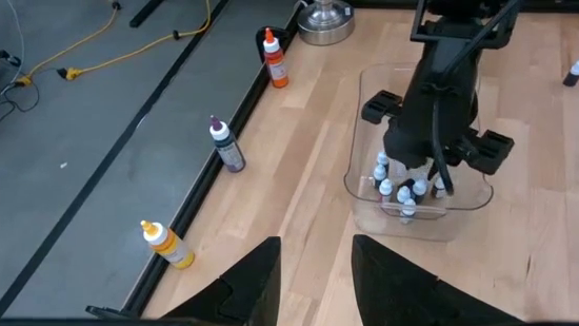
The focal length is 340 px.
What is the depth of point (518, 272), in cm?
42.9
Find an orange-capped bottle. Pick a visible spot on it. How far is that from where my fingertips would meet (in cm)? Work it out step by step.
Where the fingertips would meet: pixel (320, 252), depth: about 11.0 cm
Orange-capped bottle: pixel (275, 57), depth: about 64.4 cm
Ahead = object depth - fingertip depth = 64.4 - 11.0 = 53.4 cm
Right of the fingertips: about -3.5 cm
Down from the fingertips: about -27.5 cm
Total distance = sqrt(ahead^2 + right^2 + down^2) = sqrt(53.4^2 + (-3.5)^2 + (-27.5)^2) = 60.2 cm
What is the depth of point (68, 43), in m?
2.88
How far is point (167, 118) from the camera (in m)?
2.10
